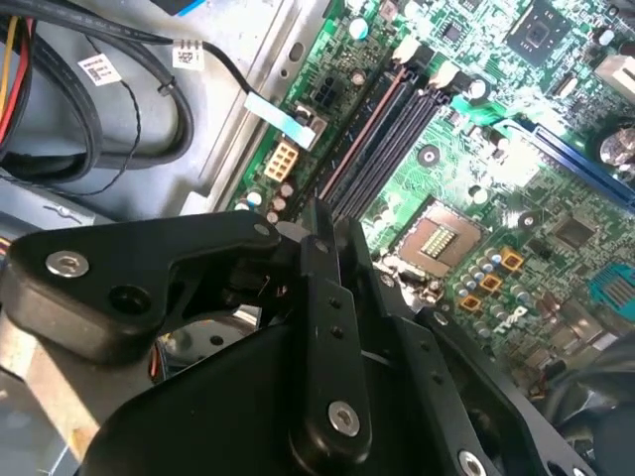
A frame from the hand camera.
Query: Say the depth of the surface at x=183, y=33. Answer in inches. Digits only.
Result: 7.5
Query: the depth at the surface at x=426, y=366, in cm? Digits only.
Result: 8.3
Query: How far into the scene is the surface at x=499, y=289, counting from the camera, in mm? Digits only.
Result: 252
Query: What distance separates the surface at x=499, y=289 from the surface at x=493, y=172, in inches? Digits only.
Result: 3.2
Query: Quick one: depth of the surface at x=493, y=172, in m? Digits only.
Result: 0.213
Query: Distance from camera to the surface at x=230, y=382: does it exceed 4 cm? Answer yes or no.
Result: Yes
